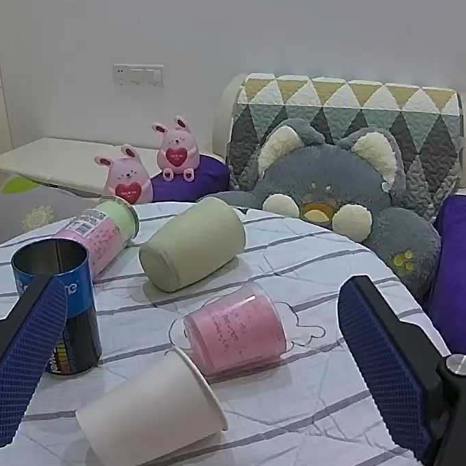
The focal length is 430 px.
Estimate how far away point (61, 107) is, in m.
1.818
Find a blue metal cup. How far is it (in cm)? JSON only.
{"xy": [80, 299], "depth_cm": 30.8}
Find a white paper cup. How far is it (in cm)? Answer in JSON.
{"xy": [149, 408], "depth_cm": 23.3}
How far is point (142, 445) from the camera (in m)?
0.223
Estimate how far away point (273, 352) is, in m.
0.309
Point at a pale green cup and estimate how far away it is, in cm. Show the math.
Location: (193, 253)
Edges: (147, 275), (239, 216)
Size in pixels = √((239 - 147)² + (275 - 216)²) = 109 px
True size ≈ 11.6 cm
Distance = focal length · true size / size in pixels = 430 · 11.6 / 109 = 45.8 cm
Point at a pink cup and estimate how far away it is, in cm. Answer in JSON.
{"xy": [235, 329], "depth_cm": 30.6}
